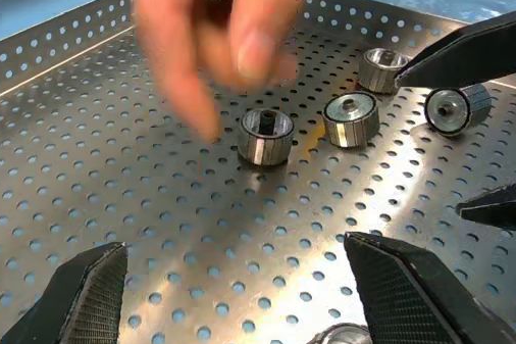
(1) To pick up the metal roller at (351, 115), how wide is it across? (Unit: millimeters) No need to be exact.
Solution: 36 mm
